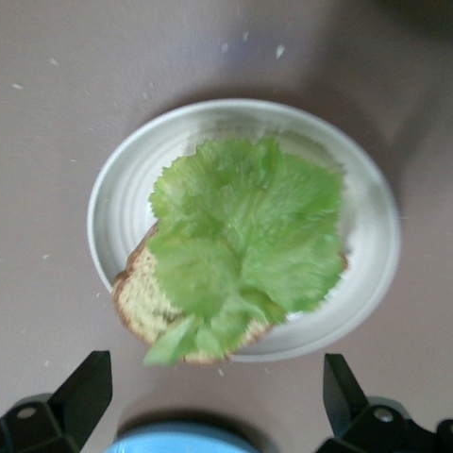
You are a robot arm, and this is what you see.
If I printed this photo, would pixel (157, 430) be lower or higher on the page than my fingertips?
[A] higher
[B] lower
B
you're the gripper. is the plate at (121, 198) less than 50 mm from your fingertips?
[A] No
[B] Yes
A
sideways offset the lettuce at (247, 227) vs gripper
12 mm right
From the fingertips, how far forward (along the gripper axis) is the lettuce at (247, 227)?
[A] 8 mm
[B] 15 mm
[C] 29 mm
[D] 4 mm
C
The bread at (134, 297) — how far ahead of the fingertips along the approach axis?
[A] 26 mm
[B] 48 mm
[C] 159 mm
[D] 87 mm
D
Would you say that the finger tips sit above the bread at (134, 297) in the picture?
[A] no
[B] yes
A
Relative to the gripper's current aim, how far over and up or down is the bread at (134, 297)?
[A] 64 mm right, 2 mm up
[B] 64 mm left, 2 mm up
B
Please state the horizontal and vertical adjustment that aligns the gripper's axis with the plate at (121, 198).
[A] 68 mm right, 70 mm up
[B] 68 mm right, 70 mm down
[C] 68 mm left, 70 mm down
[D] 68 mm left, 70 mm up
D
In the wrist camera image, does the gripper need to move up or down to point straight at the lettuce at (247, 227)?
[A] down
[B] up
B
